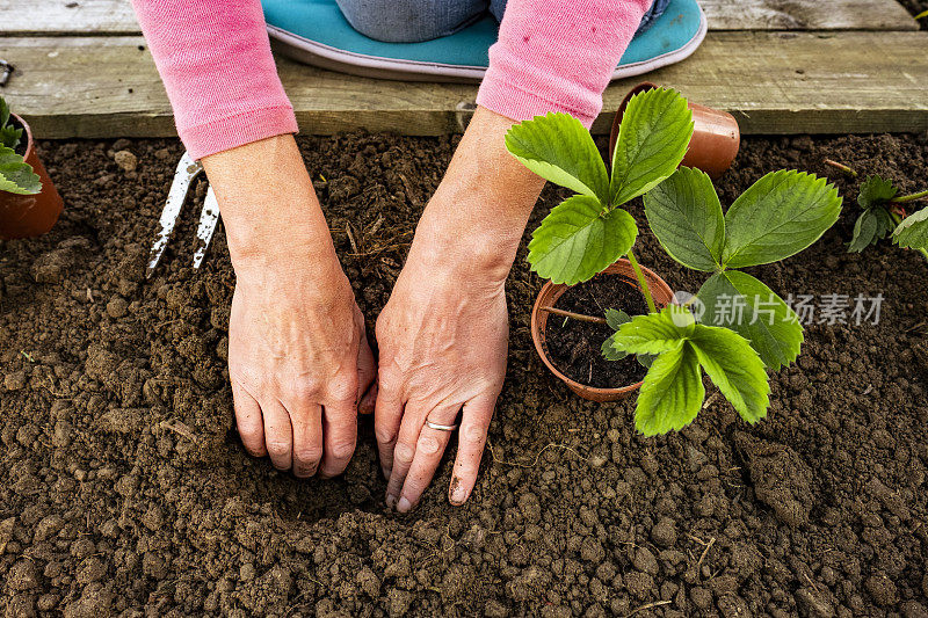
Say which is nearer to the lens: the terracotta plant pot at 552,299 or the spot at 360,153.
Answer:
The terracotta plant pot at 552,299.
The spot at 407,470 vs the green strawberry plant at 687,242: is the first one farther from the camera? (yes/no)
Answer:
Yes.
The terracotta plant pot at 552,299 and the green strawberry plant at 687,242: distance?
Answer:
About 134 mm.
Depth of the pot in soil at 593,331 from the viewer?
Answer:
About 614 mm.
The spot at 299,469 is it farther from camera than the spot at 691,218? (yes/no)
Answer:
Yes.
